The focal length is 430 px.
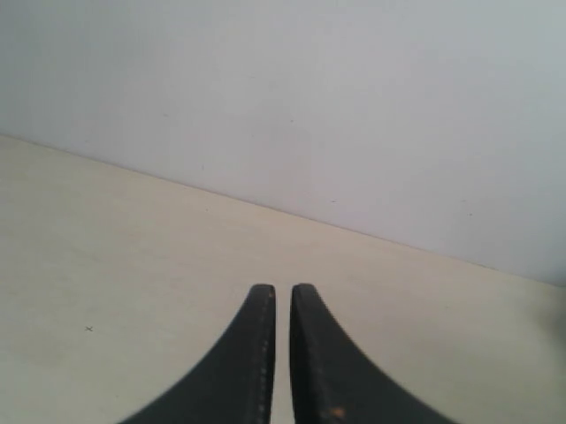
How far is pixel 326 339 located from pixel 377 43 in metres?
0.580

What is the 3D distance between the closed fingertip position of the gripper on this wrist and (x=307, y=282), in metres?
0.477

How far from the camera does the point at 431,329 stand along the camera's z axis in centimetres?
53.9

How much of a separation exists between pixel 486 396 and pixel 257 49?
1.745 feet

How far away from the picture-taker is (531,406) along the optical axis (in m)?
0.452

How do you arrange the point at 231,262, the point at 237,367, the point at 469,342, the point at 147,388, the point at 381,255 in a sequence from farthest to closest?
the point at 381,255 > the point at 231,262 > the point at 469,342 > the point at 147,388 > the point at 237,367

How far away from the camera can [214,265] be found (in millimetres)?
592

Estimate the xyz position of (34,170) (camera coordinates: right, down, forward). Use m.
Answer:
(-0.432, -0.045, 0.770)

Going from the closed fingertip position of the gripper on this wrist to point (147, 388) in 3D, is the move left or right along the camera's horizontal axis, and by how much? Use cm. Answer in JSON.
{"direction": "left", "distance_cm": 12.6}

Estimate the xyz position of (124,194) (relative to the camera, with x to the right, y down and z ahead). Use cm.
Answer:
(-26.4, -0.2, 73.4)

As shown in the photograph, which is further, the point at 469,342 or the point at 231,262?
the point at 231,262

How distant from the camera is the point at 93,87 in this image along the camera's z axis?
2.533 feet

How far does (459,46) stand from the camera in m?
0.573

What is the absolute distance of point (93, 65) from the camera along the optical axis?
0.752m

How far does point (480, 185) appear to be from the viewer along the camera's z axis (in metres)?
0.642

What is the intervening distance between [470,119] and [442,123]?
0.036m

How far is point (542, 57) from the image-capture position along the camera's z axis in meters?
0.551

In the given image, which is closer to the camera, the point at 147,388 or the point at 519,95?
the point at 147,388

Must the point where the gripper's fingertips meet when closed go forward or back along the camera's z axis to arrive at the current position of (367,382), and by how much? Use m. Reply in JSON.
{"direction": "back", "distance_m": 0.048}

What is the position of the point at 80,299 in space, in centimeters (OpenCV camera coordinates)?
(-22.8, 11.8, 49.7)

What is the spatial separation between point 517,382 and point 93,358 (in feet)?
1.468

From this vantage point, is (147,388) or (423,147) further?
(423,147)

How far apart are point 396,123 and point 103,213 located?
18.19 inches

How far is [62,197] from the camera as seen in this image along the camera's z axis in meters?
0.700

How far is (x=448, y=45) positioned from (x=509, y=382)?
1.358 feet

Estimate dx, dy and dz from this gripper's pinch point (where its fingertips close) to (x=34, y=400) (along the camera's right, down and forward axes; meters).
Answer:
(-0.215, 0.144, 0.260)

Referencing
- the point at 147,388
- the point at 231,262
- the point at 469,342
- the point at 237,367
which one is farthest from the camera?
the point at 231,262
